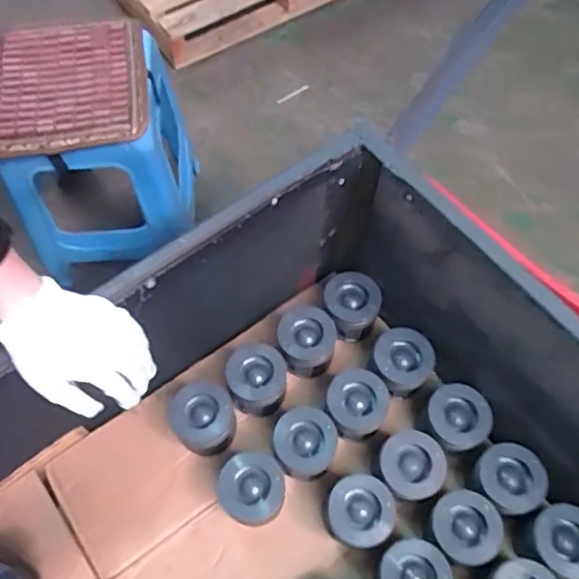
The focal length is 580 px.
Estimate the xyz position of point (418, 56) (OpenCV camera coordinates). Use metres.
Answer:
(0.369, -0.665, 1.674)

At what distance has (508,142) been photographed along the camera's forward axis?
63.97 inches

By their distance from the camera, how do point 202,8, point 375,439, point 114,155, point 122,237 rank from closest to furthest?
point 375,439 < point 114,155 < point 122,237 < point 202,8

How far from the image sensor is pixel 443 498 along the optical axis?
768 millimetres

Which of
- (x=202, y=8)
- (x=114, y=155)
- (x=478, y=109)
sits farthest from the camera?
(x=478, y=109)

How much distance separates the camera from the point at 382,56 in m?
1.667

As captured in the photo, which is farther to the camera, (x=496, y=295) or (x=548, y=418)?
(x=548, y=418)

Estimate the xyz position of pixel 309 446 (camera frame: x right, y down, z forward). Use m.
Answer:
(0.027, 0.209, 0.784)

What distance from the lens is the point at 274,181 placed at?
672mm

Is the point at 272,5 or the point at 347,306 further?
the point at 272,5

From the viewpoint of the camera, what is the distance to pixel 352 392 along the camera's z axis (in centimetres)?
81.4

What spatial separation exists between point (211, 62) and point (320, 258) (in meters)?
0.940

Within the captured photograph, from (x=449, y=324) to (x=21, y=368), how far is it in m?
0.540

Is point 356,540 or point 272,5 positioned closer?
point 356,540

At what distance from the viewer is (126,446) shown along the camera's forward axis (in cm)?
83.7

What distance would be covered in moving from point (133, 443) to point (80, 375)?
309 mm

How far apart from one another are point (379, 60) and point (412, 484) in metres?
1.275

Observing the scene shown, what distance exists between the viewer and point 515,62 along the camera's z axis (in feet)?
5.089

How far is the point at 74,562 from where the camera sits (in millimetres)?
759

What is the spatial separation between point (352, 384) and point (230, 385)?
17.0 cm

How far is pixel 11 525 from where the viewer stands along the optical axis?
776 millimetres

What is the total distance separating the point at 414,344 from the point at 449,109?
104.9 cm

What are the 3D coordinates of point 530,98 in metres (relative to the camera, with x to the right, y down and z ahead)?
(0.638, -0.507, 1.564)
